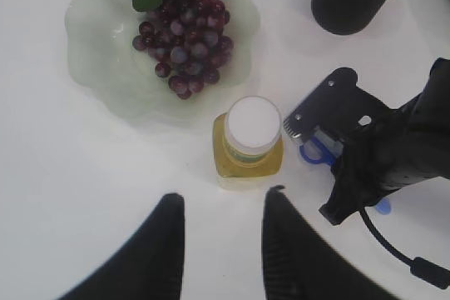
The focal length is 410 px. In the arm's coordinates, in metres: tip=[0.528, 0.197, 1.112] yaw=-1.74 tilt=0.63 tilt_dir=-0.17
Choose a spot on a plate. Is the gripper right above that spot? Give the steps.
Plate: pixel (92, 53)
Going straight down, the gripper lands at: (219, 223)
Error right in the picture ≈ -0.148 m
Error up in the picture ≈ 0.191 m
Picture right, in the arm's axes = (cos(yaw), sin(yaw)) = (cos(-1.74), sin(-1.74)) = (-0.168, -0.986)
Picture up, in the arm's axes = (-sin(yaw), cos(yaw)) = (0.986, -0.168)
Move = error right · picture right + error up · picture up = -0.148 · (-0.168, -0.986) + 0.191 · (0.986, -0.168) = (0.213, 0.114) m
New position = tip + move = (0.528, 0.197) + (0.213, 0.114) = (0.741, 0.311) m
Length of the move = √(0.213² + 0.114²) = 0.242 m
Lined up (within 0.02 m)? 0.242 ≥ 0.02, so no
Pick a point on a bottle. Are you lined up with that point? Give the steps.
Bottle: pixel (251, 137)
Going straight down, the gripper lands at: (219, 223)
Error right in the picture ≈ 0.021 m
Error up in the picture ≈ 0.056 m
Picture right, in the arm's axes = (cos(yaw), sin(yaw)) = (cos(-1.74), sin(-1.74)) = (-0.168, -0.986)
Picture up, in the arm's axes = (-sin(yaw), cos(yaw)) = (0.986, -0.168)
Move = error right · picture right + error up · picture up = 0.021 · (-0.168, -0.986) + 0.056 · (0.986, -0.168) = (0.052, -0.030) m
New position = tip + move = (0.528, 0.197) + (0.052, -0.030) = (0.580, 0.167) m
Length of the move = √(0.052² + (-0.030)²) = 0.060 m
Lined up (within 0.02 m)? 0.060 ≥ 0.02, so no
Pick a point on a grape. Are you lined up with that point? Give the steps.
Grape: pixel (187, 45)
Going straight down, the gripper lands at: (219, 223)
Error right in the picture ≈ -0.034 m
Error up in the picture ≈ 0.184 m
Picture right, in the arm's axes = (cos(yaw), sin(yaw)) = (cos(-1.74), sin(-1.74)) = (-0.168, -0.986)
Picture up, in the arm's axes = (-sin(yaw), cos(yaw)) = (0.986, -0.168)
Move = error right · picture right + error up · picture up = -0.034 · (-0.168, -0.986) + 0.184 · (0.986, -0.168) = (0.187, 0.003) m
New position = tip + move = (0.528, 0.197) + (0.187, 0.003) = (0.715, 0.200) m
Length of the move = √(0.187² + 0.003²) = 0.187 m
Lined up (within 0.02 m)? 0.187 ≥ 0.02, so no
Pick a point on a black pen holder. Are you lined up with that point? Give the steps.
Black pen holder: pixel (344, 7)
Going straight down, the gripper lands at: (219, 223)
Error right in the picture ≈ 0.140 m
Error up in the picture ≈ 0.236 m
Picture right, in the arm's axes = (cos(yaw), sin(yaw)) = (cos(-1.74), sin(-1.74)) = (-0.168, -0.986)
Picture up, in the arm's axes = (-sin(yaw), cos(yaw)) = (0.986, -0.168)
Move = error right · picture right + error up · picture up = 0.140 · (-0.168, -0.986) + 0.236 · (0.986, -0.168) = (0.209, -0.178) m
New position = tip + move = (0.528, 0.197) + (0.209, -0.178) = (0.737, 0.019) m
Length of the move = √(0.209² + (-0.178)²) = 0.275 m
Lined up (within 0.02 m)? 0.275 ≥ 0.02, so no
